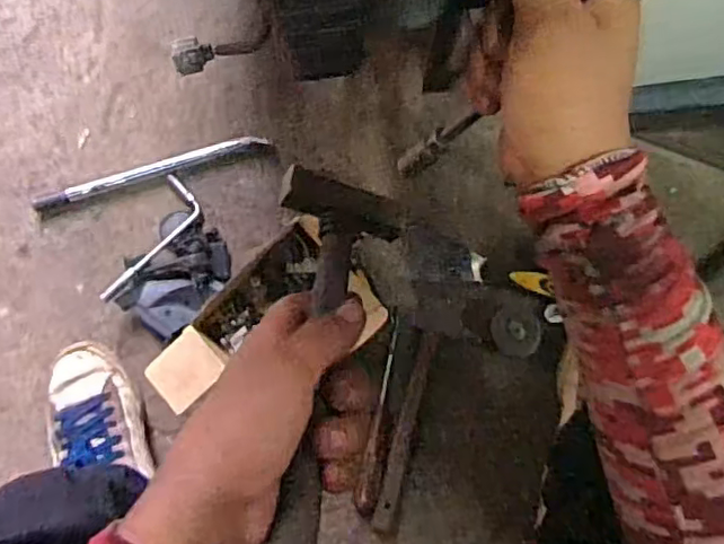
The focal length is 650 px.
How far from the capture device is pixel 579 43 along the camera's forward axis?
248 millimetres

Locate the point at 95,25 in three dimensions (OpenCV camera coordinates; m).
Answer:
(-0.378, -0.350, 0.868)

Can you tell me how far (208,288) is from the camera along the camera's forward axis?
0.811 metres

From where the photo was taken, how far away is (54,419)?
0.768m

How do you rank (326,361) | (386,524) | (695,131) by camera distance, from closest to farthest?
(326,361)
(386,524)
(695,131)

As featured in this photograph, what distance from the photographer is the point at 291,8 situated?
0.944ft

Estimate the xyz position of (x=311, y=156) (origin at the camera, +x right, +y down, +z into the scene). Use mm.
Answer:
(-69, -162, 868)

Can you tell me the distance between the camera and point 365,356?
0.807 metres

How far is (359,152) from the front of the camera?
86.8cm

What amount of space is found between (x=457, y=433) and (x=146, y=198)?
47.9 centimetres

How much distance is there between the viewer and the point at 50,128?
2.784 feet

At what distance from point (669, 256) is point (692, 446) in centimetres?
7.6

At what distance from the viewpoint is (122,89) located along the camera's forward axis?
2.811 ft

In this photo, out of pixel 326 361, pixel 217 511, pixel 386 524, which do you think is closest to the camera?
pixel 217 511

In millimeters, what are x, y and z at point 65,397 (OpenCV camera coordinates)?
(-335, 132, 775)

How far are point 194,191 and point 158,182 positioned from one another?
0.162ft

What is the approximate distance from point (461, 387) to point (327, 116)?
15.03 inches

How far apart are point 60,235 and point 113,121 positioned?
0.162 m

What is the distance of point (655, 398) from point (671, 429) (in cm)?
1.4

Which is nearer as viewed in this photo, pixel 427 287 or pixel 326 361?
pixel 326 361

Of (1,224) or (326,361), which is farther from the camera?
(1,224)

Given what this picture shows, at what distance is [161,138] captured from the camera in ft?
2.773
